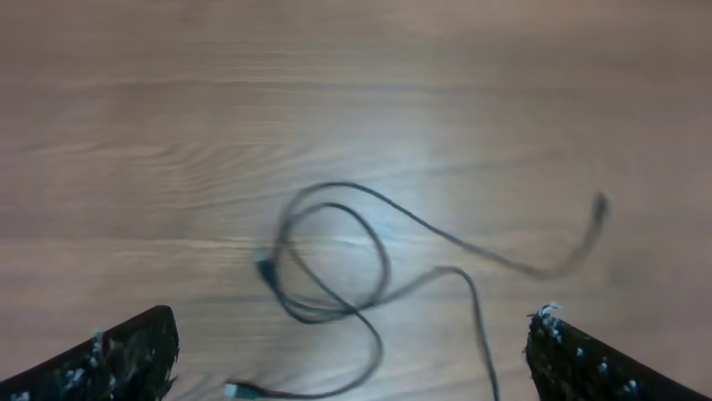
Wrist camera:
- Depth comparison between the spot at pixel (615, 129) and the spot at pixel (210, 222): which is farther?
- The spot at pixel (615, 129), it's more distant.
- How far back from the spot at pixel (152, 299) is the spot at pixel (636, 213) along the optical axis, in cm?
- 7.9 cm farther.
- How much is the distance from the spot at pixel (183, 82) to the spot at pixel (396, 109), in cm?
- Roughly 29.0 cm in a straight line.
